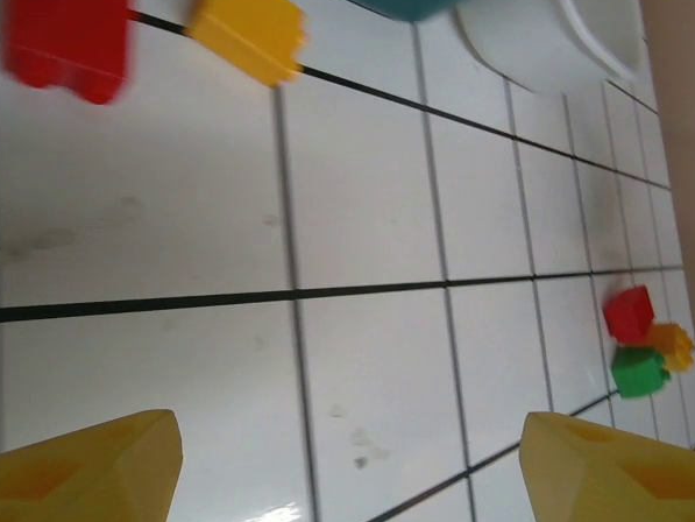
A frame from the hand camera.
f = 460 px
Input: Tell me how far into the scene the point at <417, 180> sits, measured from the camera. No need to be exact.
Output: 25 cm.
Input: Give the depth of the point at <530, 472> relative to the camera. No need to be exact.
Output: 9 cm.
Input: What depth does the camera see the point at <275, 71> at? No need to be exact.
Output: 18 cm.
Input: Find the difference in distance from the camera, the point at <339, 57> versus the point at <69, 375>. No need to be exact.
Output: 9 cm.
